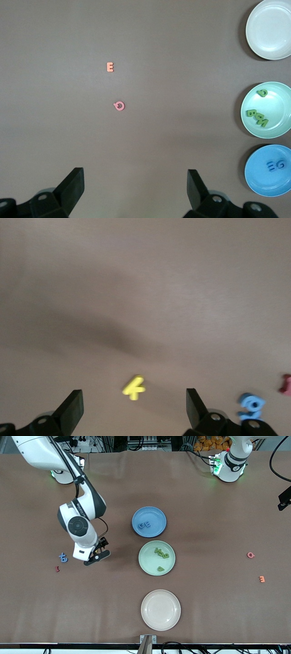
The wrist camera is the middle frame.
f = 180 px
Operator: Is the gripper going to be short of the yellow letter @ column 133, row 387 even after moving 7.1in in the direction it points? (Y/N)
Robot: N
